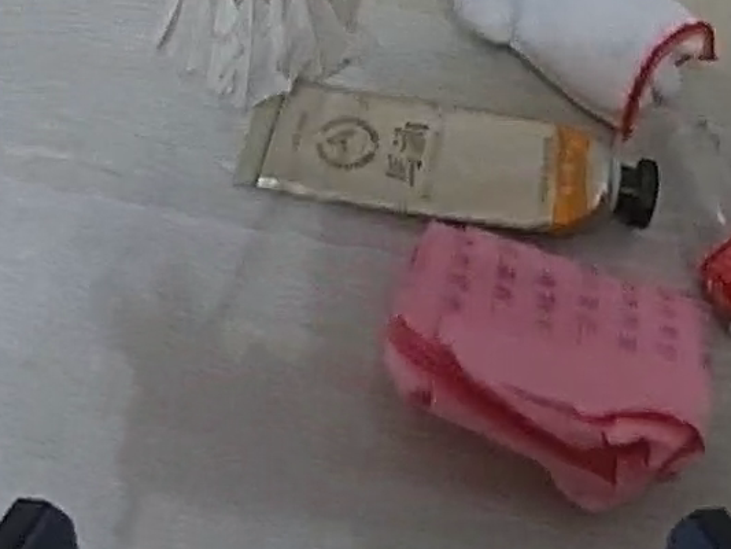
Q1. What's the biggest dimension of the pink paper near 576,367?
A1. approx. 78 mm

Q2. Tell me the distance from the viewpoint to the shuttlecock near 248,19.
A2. approx. 220 mm

